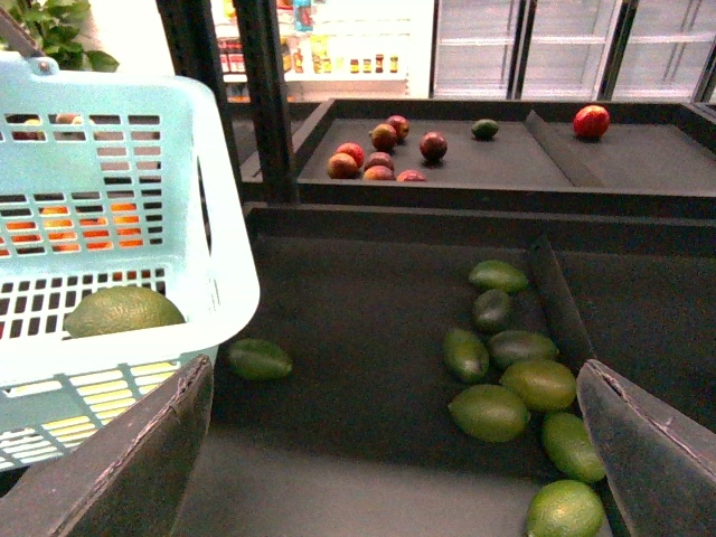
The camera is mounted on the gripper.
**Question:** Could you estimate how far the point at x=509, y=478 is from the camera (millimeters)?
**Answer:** 494 mm

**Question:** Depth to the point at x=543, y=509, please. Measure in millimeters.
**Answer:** 433 mm

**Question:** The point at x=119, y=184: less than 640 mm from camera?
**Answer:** yes

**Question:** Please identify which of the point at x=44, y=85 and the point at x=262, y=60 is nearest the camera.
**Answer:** the point at x=44, y=85

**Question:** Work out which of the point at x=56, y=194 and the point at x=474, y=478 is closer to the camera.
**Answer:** the point at x=56, y=194

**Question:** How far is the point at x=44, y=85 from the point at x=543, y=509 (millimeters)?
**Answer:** 581 mm

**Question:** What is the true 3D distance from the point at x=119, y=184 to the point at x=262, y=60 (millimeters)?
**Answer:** 489 mm

